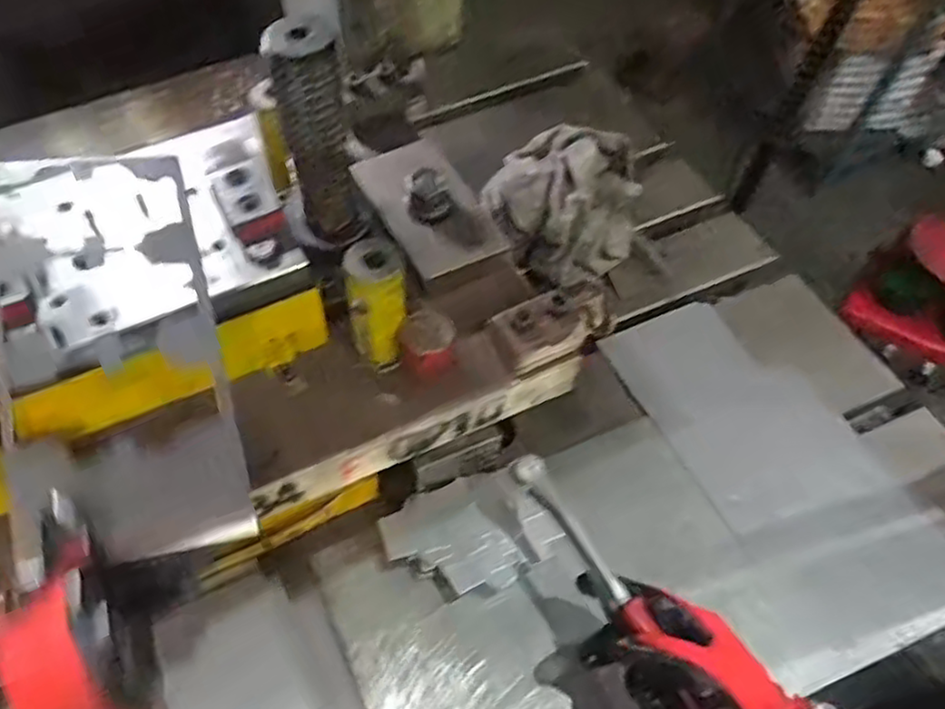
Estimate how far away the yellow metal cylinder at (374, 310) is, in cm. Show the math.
Edge pixels: (369, 237), (388, 368)
Actual size ≈ 9.7 cm
Size in the image = √((388 − 369)² + (368 − 237)²) = 132 px
Focal length ≈ 710 px
Depth = focal length × actual size ÷ size in the image = 710 × 9.7 ÷ 132 = 52.2 cm
